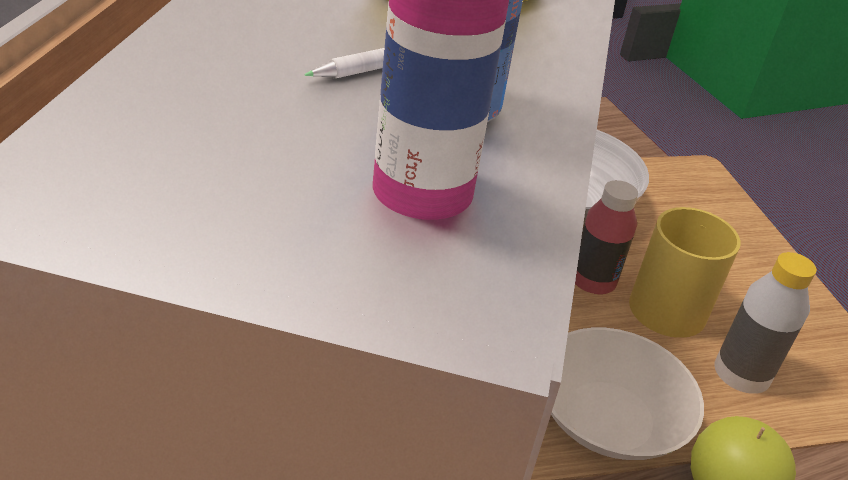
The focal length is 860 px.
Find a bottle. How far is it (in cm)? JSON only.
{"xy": [607, 238], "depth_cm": 77.6}
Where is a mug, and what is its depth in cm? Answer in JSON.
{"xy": [681, 276], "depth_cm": 74.1}
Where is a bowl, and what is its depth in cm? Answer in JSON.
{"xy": [626, 395], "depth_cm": 71.5}
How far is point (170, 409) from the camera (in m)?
0.331
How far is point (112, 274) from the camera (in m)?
0.302
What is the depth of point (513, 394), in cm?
28.3
